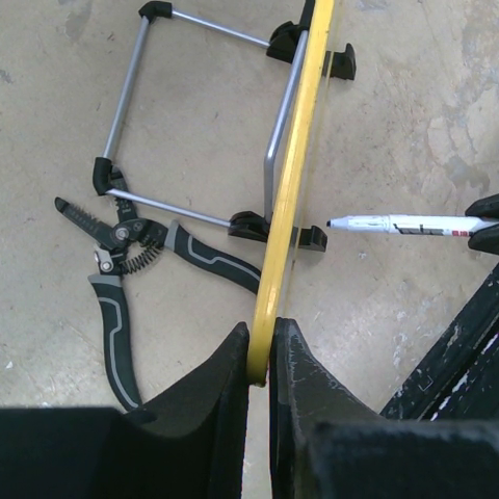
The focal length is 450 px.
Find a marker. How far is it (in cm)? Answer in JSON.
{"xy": [390, 224], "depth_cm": 22.3}
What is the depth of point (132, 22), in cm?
33.5
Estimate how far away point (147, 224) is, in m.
0.312
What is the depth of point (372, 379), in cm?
35.4
